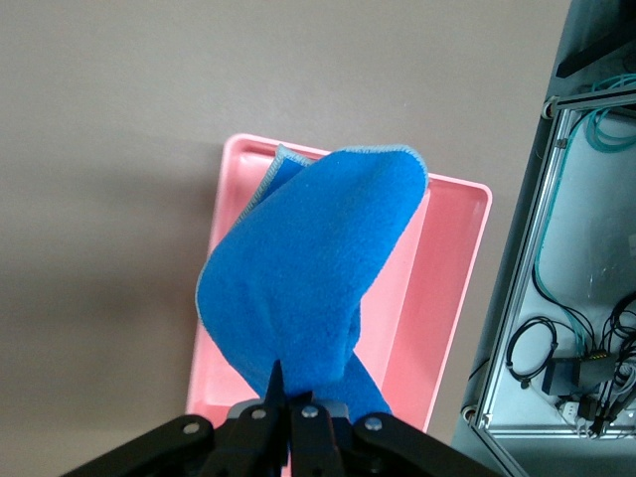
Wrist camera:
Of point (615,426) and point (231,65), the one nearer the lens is point (231,65).
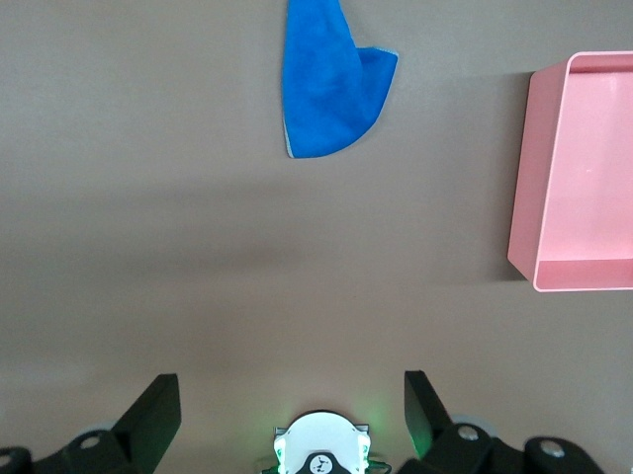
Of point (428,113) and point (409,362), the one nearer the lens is point (428,113).
